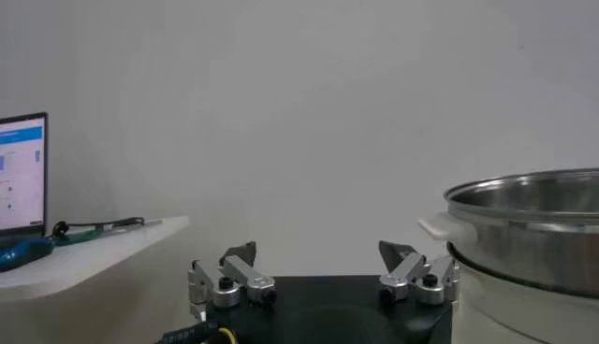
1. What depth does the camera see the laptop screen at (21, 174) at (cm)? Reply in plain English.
Measured from the camera, the laptop screen at (21, 174) is 61.9 centimeters away.
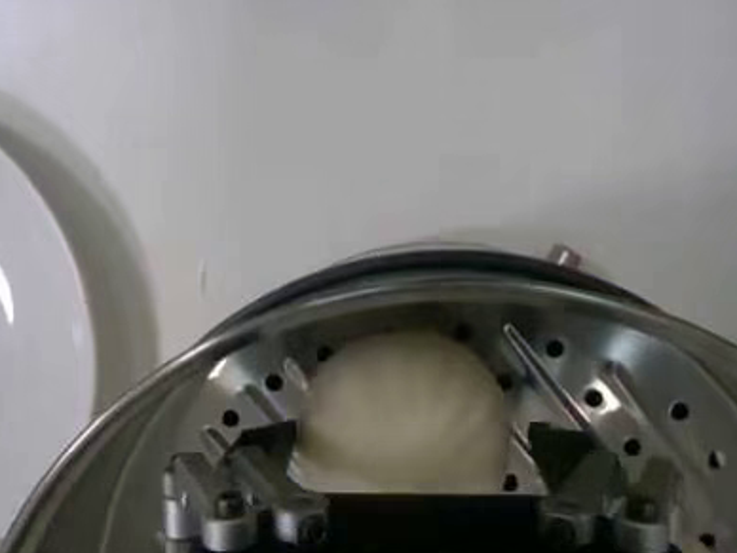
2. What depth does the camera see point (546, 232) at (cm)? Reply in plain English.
Measured from the camera, point (546, 232) is 37.2 centimeters away.
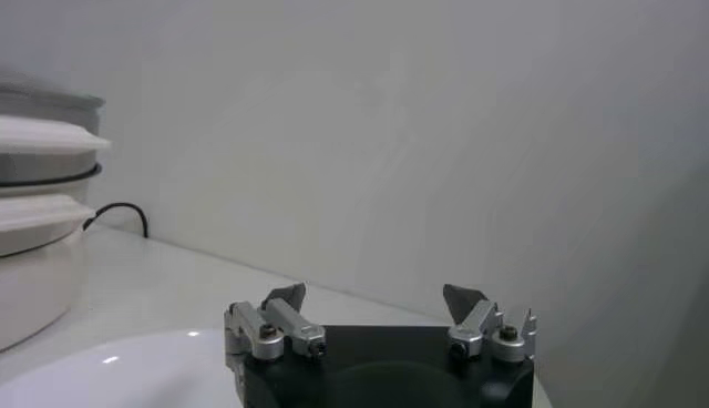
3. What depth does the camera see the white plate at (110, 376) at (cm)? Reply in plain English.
Measured from the camera, the white plate at (110, 376) is 28.9 centimeters away.
